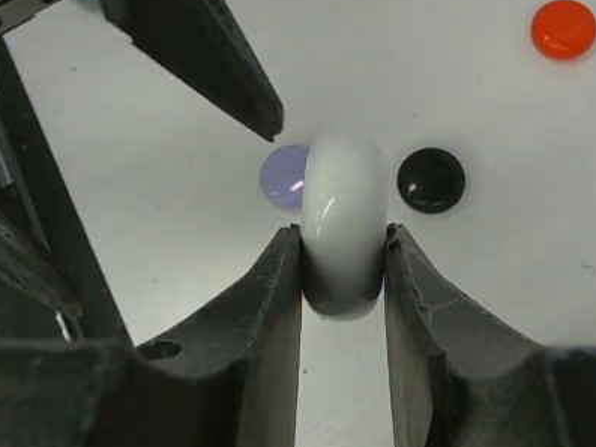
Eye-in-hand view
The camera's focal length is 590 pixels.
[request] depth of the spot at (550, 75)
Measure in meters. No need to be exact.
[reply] Somewhere near 0.42 m.
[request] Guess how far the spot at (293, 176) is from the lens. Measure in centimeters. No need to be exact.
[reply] I'd estimate 43 cm.
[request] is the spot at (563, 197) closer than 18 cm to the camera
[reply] no
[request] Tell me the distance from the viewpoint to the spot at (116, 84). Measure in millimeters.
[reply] 505 mm or so.
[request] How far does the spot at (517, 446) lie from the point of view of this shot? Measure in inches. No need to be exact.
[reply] It's about 2 in away.
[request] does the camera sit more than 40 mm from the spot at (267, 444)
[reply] yes
